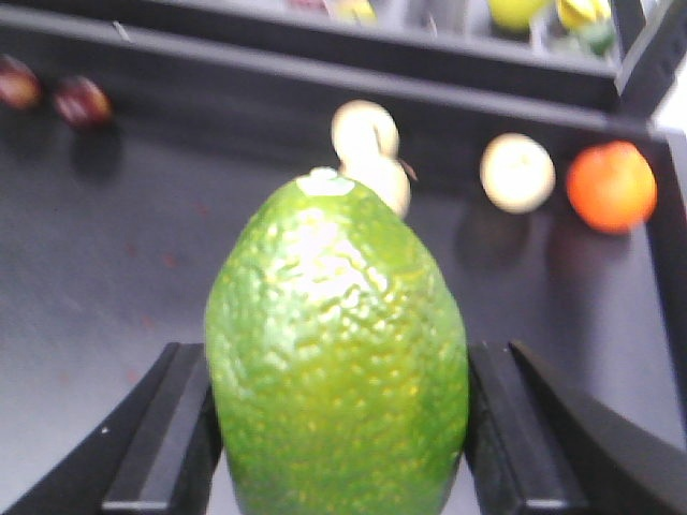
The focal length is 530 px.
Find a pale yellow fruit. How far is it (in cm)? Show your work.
Pixel: (516, 171)
Endpoints: (488, 145), (543, 200)
Size in pixels = √((543 - 488)² + (200 - 145)²) = 78 px
Actual size ≈ 9.5 cm
Distance = focal length × actual size / size in pixels = 530 × 9.5 / 78 = 64.6 cm
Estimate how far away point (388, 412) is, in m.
0.095
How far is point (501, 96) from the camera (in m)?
0.806
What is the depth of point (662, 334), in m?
0.580
